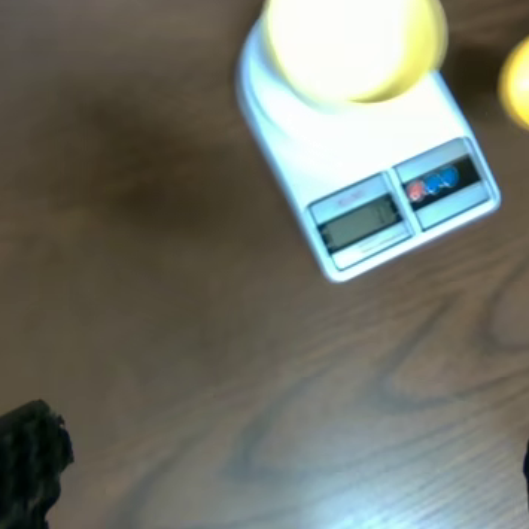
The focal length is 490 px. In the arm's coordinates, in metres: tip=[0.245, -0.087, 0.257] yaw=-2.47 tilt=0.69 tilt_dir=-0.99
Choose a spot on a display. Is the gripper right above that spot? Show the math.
Display: at (374, 216)
Going straight down, the gripper lands at: (269, 393)
Offset right in the picture: about 0.075 m
Offset up in the picture: about 0.130 m
Picture right, in the arm's axes = (cos(yaw), sin(yaw)) = (cos(-2.47), sin(-2.47)) = (-0.783, -0.622)
Picture up, in the arm's axes = (-sin(yaw), cos(yaw)) = (0.622, -0.783)
Move = offset right * picture right + offset up * picture up = 0.075 * (-0.783, -0.622) + 0.130 * (0.622, -0.783) = (0.022, -0.148) m
Goal = tip + move = (0.245, -0.087) + (0.022, -0.148) = (0.267, -0.235) m
Length of the move = sqrt(0.022^2 + (-0.148)^2) = 0.150 m
Lined up (within 0.02 m)? 0.150 >= 0.02, so no
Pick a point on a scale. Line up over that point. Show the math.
Scale: at (377, 164)
Going straight down, the gripper lands at: (269, 393)
Offset right in the picture: about 0.077 m
Offset up in the picture: about 0.170 m
Picture right, in the arm's axes = (cos(yaw), sin(yaw)) = (cos(-2.47), sin(-2.47)) = (-0.783, -0.622)
Picture up, in the arm's axes = (-sin(yaw), cos(yaw)) = (0.622, -0.783)
Move = offset right * picture right + offset up * picture up = 0.077 * (-0.783, -0.622) + 0.170 * (0.622, -0.783) = (0.045, -0.181) m
Goal = tip + move = (0.245, -0.087) + (0.045, -0.181) = (0.290, -0.268) m
Length of the move = sqrt(0.045^2 + (-0.181)^2) = 0.187 m
Lined up to begin with (within 0.02 m)? 0.187 >= 0.02, so no
